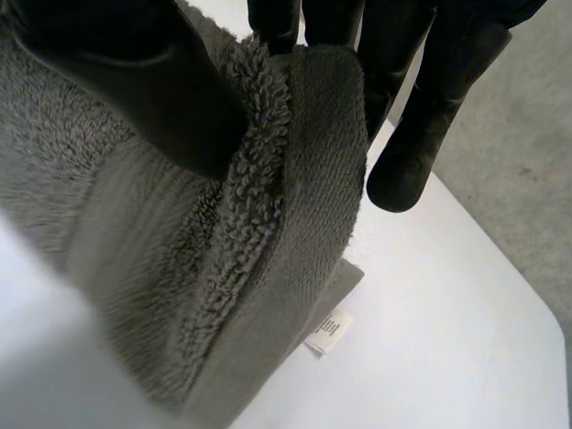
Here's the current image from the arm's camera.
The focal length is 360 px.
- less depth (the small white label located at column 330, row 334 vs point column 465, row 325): The small white label located at column 330, row 334.
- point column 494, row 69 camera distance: 54.5 centimetres.
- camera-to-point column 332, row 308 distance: 27.2 centimetres.
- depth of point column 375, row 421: 24.9 centimetres.
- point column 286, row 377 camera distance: 22.7 centimetres.
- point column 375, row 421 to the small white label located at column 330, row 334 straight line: 6.4 centimetres.
